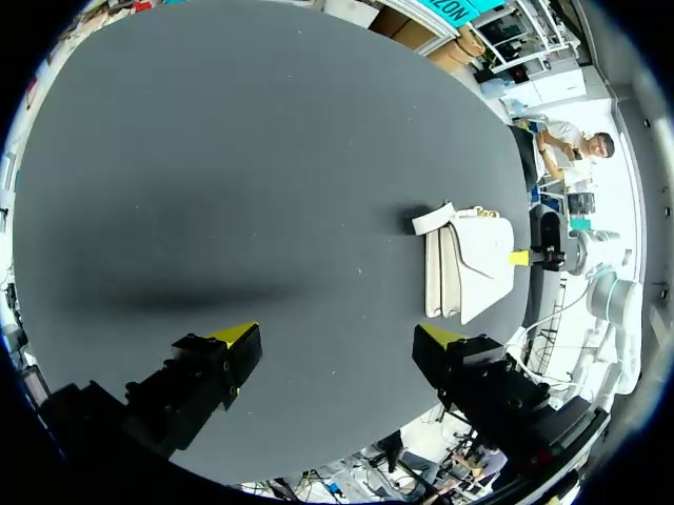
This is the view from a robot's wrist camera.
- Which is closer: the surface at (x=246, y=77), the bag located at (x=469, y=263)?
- That would be the surface at (x=246, y=77).
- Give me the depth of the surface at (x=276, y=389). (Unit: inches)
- Estimated at 7.5 inches.
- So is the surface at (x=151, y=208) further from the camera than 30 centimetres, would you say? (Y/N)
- N
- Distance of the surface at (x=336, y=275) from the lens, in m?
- The camera is 0.217 metres from the surface at (x=336, y=275).
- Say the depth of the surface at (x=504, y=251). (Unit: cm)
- Roughly 30.3 centimetres from the viewpoint.
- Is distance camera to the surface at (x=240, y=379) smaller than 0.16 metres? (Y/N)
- Y
